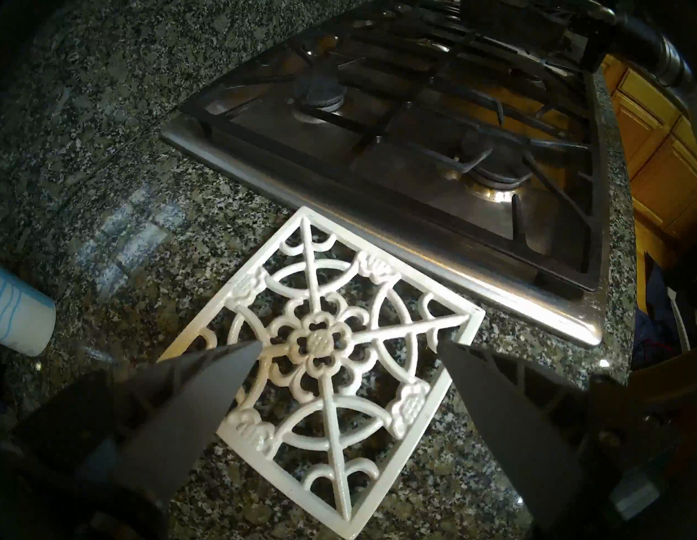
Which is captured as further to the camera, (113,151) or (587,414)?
(113,151)

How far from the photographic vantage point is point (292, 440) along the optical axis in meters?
0.154

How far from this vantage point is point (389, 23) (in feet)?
1.443

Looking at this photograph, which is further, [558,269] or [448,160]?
[448,160]

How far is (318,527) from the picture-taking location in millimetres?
144

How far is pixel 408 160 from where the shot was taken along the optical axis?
0.271 m

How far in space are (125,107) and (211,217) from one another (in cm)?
21.9

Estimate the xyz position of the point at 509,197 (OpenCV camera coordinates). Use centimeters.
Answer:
(16.2, -7.3, 25.7)

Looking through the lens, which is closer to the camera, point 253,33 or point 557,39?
point 253,33

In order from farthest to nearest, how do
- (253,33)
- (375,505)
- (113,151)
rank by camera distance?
(253,33), (113,151), (375,505)

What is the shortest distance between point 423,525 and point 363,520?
0.152ft

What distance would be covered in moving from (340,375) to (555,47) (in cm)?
78.1

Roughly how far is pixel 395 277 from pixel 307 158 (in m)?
0.136

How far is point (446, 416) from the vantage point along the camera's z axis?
0.176 m

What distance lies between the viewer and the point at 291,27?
0.439 metres

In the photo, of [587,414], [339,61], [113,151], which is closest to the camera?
[587,414]

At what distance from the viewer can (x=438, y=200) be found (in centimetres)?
25.2

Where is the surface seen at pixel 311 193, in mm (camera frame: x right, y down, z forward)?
(-35, -74, 257)

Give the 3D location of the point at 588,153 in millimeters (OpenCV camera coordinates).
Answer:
(281, -137, 265)

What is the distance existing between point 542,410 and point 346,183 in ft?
0.690

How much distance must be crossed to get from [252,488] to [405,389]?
119mm

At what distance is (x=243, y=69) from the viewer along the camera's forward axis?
1.083ft

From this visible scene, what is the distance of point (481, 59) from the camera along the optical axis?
1.263ft
